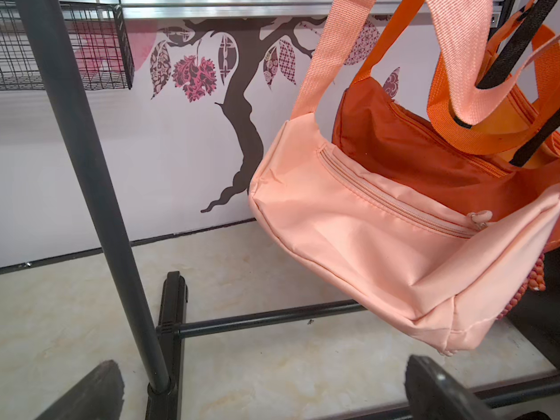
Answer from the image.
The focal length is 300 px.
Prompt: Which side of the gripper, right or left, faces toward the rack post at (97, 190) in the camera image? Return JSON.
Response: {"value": "left"}

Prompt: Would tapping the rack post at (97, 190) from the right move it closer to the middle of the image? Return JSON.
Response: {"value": "no"}

